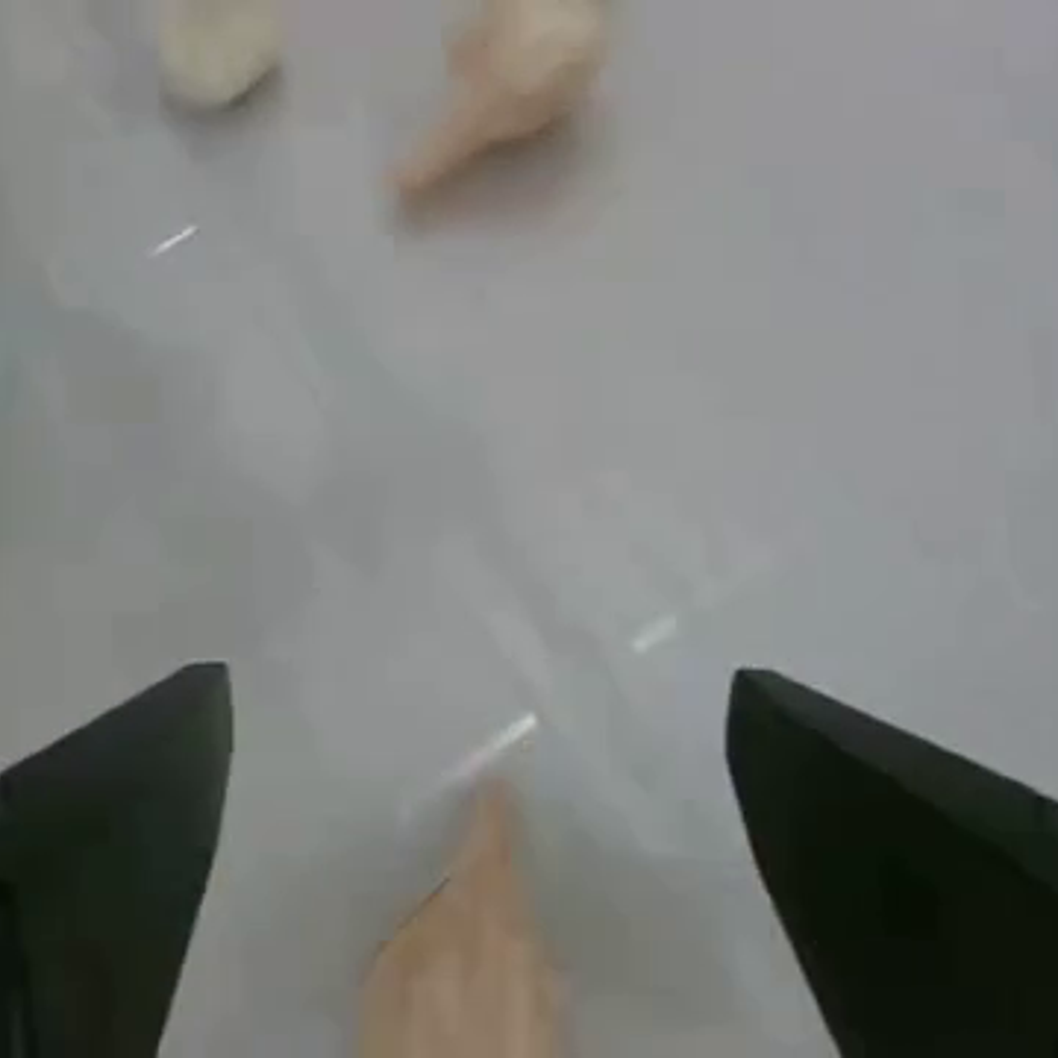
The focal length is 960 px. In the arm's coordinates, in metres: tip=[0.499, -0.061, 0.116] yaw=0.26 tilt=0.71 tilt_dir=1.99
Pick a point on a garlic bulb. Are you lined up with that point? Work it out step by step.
Garlic bulb: at (207, 69)
Where the gripper would land if lowered straight down: (512, 784)
Error right in the image ≈ -0.081 m
Error up in the image ≈ 0.198 m
Image right, in the arm's axes = (cos(yaw), sin(yaw)) = (cos(0.26), sin(0.26)) = (0.966, 0.257)
Image up, in the arm's axes = (-sin(yaw), cos(yaw)) = (-0.257, 0.966)
Move = error right · image right + error up · image up = -0.081 · (0.966, 0.257) + 0.198 · (-0.257, 0.966) = (-0.129, 0.170) m
New position = tip + move = (0.499, -0.061) + (-0.129, 0.170) = (0.370, 0.109) m
Length of the move = √((-0.129)² + 0.170²) = 0.213 m
Lined up (within 0.02 m)? 0.213 ≥ 0.02, so no
